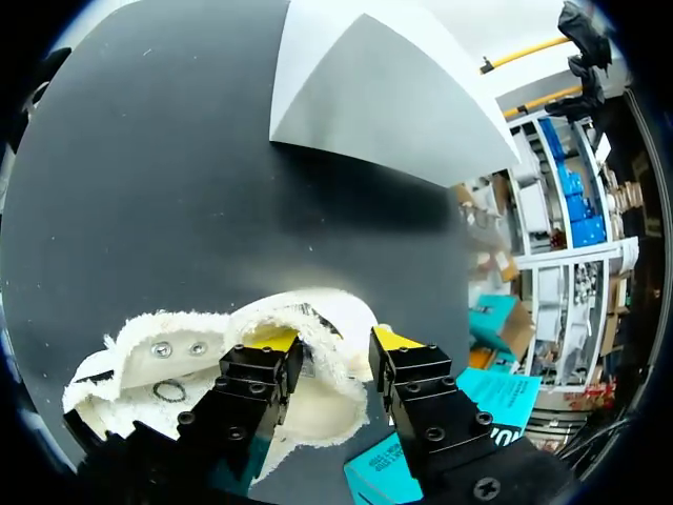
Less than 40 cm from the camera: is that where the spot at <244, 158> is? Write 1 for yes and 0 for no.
1
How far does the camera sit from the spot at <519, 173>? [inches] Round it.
The camera is 51 in from the spot at <519, 173>.
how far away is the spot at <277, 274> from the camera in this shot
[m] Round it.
The depth is 0.17 m.
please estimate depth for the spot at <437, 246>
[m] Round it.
0.29 m.
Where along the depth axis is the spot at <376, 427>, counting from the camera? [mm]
About 204 mm from the camera.
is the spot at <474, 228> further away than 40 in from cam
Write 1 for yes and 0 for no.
1
